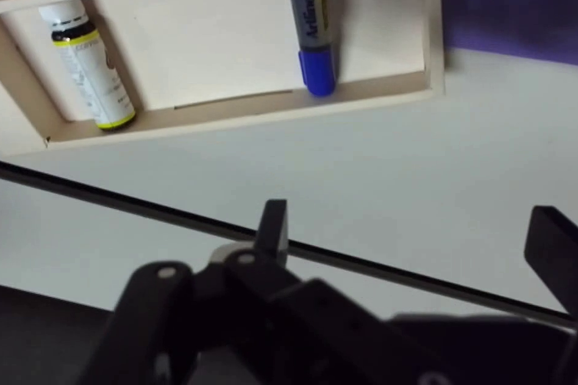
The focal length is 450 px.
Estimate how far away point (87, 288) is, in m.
0.431
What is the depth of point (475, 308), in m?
0.404
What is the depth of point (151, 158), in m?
0.324
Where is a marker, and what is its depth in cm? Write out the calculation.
Position in the image: (310, 13)
Edges: (294, 23), (328, 18)
Apparent span = √((328 − 294)² + (23 − 18)²) = 34 px
True span ≈ 1.8 cm
Distance from the camera = focal length × true span / apparent span = 450 × 1.8 / 34 = 23.8 cm
